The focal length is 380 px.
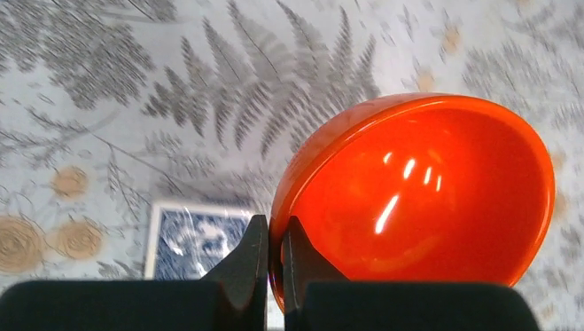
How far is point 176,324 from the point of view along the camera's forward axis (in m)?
0.031

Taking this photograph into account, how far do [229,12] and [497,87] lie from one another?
0.654ft

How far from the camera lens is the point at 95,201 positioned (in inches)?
9.51

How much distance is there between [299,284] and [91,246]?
0.710 feet

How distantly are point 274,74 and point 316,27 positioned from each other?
4.1 centimetres

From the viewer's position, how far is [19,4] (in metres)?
0.213

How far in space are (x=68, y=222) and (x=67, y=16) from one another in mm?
126

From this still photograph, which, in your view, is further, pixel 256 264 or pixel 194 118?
pixel 194 118

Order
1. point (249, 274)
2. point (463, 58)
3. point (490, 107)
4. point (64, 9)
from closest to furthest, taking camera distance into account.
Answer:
1. point (249, 274)
2. point (490, 107)
3. point (64, 9)
4. point (463, 58)

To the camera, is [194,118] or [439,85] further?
[439,85]

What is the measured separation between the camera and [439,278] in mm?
171

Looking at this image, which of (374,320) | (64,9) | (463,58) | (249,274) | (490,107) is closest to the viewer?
(374,320)

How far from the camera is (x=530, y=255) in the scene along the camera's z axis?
15.3cm

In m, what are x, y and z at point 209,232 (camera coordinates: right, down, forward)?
(-0.053, 0.043, 0.241)

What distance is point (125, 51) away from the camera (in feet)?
0.750

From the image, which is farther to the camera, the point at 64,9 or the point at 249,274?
the point at 64,9

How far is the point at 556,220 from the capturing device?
0.316 meters

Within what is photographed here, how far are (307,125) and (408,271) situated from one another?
0.398 feet

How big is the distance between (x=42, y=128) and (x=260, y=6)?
0.501 feet

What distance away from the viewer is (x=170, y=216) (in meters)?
0.234

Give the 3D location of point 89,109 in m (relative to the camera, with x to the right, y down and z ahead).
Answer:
(-0.125, -0.034, 0.231)

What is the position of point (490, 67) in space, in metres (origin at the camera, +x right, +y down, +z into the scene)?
(0.144, -0.071, 0.278)

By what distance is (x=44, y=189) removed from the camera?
23.4cm
